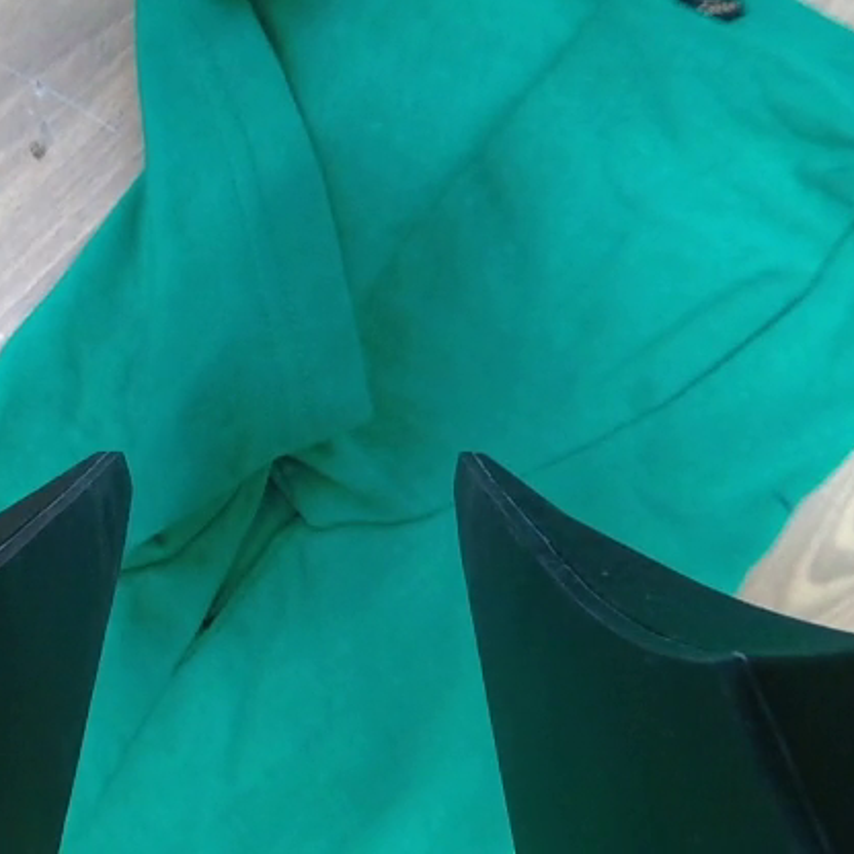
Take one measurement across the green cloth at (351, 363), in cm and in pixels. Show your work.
True size ≈ 20.9 cm
Endpoints: (107, 224), (738, 583)
Size in pixels = √((738 − 107)² + (583 − 224)²) = 726 px
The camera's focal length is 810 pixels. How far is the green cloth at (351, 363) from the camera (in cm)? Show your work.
Distance from the camera = focal length × true size / size in pixels = 810 × 20.9 / 726 = 23.3 cm
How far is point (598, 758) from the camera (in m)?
0.07
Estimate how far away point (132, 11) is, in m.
0.22
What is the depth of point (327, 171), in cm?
22.5
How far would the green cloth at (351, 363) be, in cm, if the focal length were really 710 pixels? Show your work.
Distance from the camera = focal length × true size / size in pixels = 710 × 20.9 / 726 = 20.4 cm
